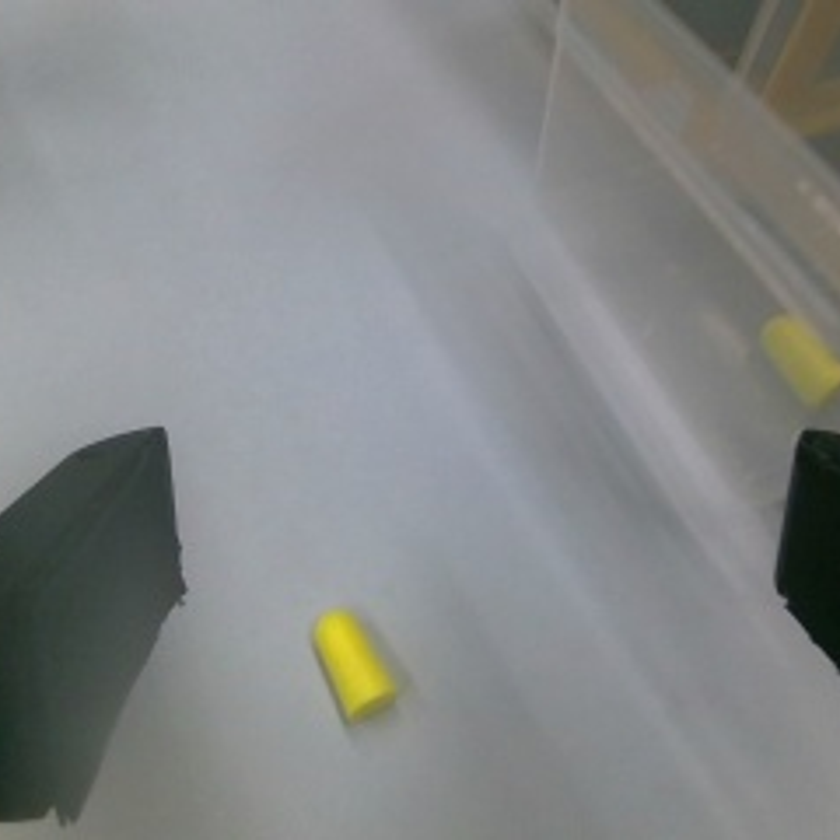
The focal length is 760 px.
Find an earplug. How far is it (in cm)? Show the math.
Location: (358, 663)
Endpoints: (330, 609), (377, 714)
Size in pixels = sqrt((377 - 330)^2 + (714 - 609)^2) = 115 px
True size ≈ 2.6 cm
Depth = focal length * true size / size in pixels = 760 * 2.6 / 115 = 17.2 cm
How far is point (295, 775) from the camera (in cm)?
17.0
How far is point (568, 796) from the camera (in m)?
0.168
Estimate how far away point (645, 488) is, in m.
0.206
